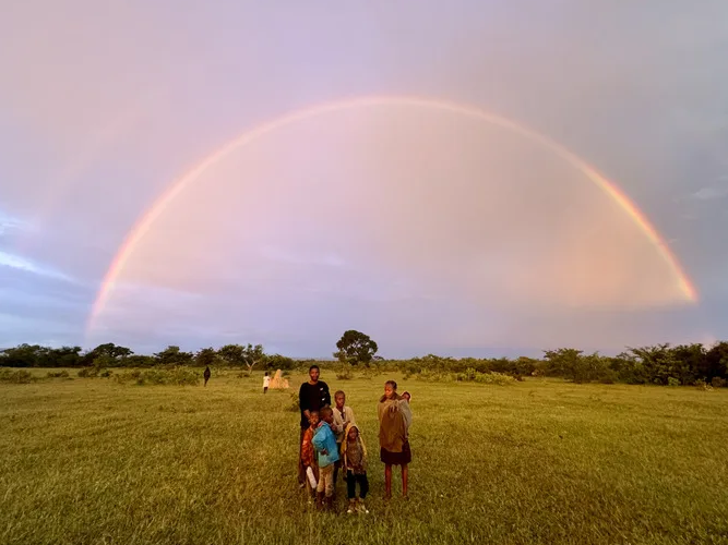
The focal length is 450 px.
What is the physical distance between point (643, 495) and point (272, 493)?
832cm

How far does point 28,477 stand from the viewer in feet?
35.3

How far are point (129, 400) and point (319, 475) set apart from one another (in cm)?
2129

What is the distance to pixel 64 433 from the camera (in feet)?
52.3

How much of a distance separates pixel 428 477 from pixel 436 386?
3065cm

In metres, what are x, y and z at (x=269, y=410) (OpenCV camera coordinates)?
(-4.77, 6.95, 22.69)

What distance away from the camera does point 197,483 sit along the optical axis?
34.6 ft

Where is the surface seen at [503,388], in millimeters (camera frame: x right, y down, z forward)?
(12576, 10516, 40756)

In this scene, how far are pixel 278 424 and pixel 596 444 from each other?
11827 millimetres

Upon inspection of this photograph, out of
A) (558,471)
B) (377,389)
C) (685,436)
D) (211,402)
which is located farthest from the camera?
(377,389)

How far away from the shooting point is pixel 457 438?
625 inches

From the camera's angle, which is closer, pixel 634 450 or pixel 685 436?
pixel 634 450

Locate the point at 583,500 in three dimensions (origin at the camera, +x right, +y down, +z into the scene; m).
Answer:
(4.74, 4.95, 9.87)

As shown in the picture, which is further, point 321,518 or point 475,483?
point 475,483

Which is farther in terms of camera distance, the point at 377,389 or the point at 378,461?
the point at 377,389

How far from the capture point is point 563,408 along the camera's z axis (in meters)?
25.4

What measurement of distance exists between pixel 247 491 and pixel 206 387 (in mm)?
29615

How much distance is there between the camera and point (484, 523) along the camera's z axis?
8307mm

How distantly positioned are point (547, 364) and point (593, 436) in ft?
169

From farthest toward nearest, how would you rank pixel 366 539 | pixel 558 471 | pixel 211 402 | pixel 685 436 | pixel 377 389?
pixel 377 389
pixel 211 402
pixel 685 436
pixel 558 471
pixel 366 539

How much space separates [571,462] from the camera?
13091 millimetres

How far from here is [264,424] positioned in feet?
60.3

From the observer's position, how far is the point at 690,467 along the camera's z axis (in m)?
13.0
